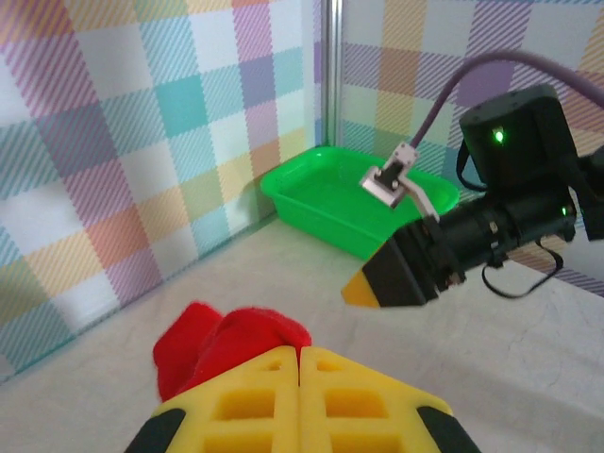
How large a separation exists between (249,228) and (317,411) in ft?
2.631

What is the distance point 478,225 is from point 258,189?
23.27 inches

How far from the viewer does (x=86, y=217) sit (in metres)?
0.570

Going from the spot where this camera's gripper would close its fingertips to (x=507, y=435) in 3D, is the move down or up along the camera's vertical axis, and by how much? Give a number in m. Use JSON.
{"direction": "down", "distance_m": 0.226}

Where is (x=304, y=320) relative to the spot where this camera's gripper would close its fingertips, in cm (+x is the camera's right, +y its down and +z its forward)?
(1.2, 12.0, 52.7)

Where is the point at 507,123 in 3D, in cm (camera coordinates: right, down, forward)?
(15.6, -7.8, 27.2)

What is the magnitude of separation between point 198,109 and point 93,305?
0.386m

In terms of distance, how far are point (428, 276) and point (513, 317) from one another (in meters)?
0.422

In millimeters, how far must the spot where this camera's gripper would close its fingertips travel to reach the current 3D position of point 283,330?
10

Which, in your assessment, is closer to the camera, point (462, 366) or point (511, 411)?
point (511, 411)

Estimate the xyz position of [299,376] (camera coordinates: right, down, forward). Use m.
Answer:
(0.001, 0.030, 0.074)

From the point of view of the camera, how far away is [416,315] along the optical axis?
0.618 meters

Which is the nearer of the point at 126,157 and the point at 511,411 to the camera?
the point at 511,411

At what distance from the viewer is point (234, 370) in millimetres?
77

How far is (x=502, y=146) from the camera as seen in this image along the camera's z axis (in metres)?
0.279

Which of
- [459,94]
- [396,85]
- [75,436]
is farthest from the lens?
[396,85]

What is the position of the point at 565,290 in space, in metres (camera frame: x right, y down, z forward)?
(0.478, 0.111, 0.651)

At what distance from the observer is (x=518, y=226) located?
0.974 feet

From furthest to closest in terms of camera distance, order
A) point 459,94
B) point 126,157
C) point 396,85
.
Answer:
point 396,85, point 459,94, point 126,157

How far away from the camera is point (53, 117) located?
48.8 cm

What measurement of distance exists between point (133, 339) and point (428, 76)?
72.6 cm

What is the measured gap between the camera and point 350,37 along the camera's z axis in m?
0.803

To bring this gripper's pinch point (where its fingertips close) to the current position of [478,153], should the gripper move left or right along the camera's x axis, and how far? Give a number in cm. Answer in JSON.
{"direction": "right", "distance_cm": 14.5}

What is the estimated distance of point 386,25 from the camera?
29.17 inches

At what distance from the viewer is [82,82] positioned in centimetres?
49.8

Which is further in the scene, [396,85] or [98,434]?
[396,85]

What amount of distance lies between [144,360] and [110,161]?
310mm
